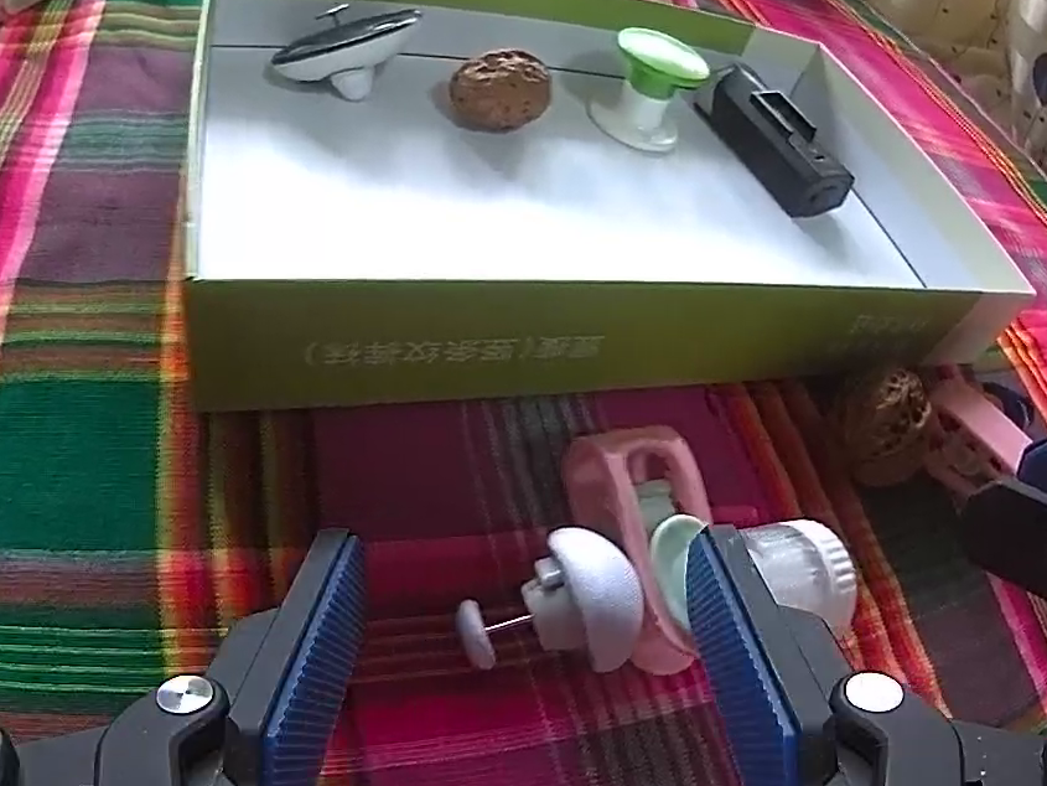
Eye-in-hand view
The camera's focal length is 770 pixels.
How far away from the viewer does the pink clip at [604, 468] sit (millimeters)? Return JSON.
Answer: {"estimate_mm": 139}
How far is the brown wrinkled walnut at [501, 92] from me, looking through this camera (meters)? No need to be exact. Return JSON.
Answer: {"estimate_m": 0.21}
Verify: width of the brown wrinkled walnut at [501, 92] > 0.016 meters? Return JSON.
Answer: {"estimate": true}
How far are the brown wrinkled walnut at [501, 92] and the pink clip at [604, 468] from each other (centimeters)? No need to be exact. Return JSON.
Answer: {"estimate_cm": 12}
